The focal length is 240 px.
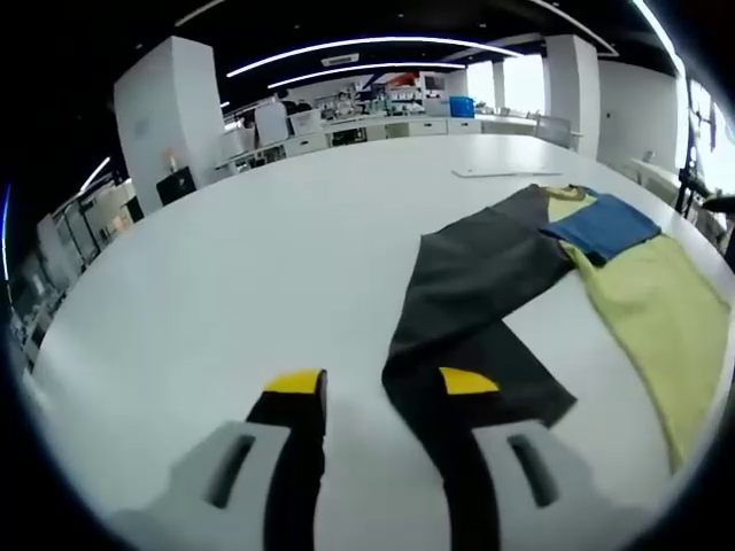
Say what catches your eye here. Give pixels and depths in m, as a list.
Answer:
- dark sleeve [471, 310]: 0.164 m

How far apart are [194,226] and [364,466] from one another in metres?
0.556

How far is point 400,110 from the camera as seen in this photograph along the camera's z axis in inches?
187.08

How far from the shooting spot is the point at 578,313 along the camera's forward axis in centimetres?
14.3

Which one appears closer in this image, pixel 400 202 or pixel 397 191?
pixel 400 202

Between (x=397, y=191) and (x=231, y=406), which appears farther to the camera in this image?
(x=397, y=191)

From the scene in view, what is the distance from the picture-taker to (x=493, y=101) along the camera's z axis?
4624mm

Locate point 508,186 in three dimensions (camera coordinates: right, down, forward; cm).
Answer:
(22.5, -14.4, 35.9)

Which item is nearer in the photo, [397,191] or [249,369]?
[249,369]

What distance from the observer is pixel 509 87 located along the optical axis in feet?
13.182

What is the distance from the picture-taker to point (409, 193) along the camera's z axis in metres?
0.359

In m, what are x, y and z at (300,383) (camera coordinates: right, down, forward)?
(-0.033, 0.049, 0.091)

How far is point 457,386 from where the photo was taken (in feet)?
0.270

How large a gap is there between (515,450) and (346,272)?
0.195 m

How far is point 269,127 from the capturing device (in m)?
1.775

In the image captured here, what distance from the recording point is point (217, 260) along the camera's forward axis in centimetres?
28.1

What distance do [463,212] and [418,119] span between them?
7.204 ft

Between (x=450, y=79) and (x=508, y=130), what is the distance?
4534 millimetres
